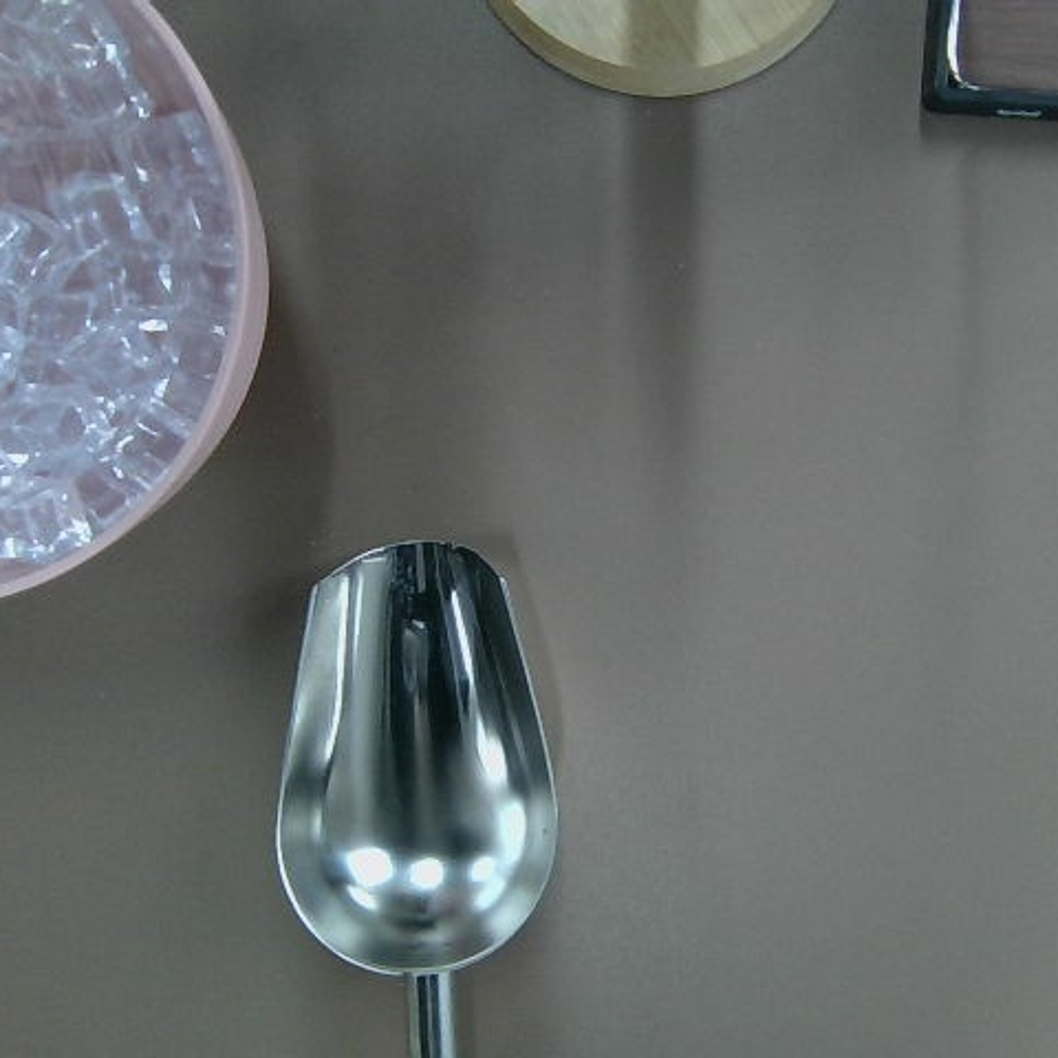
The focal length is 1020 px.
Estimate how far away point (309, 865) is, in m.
0.352
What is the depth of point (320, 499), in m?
0.380
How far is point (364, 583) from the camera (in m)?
0.366
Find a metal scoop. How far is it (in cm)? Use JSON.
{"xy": [417, 805], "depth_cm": 35.8}
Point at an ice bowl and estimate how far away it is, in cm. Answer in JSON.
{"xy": [104, 232], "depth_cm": 32.2}
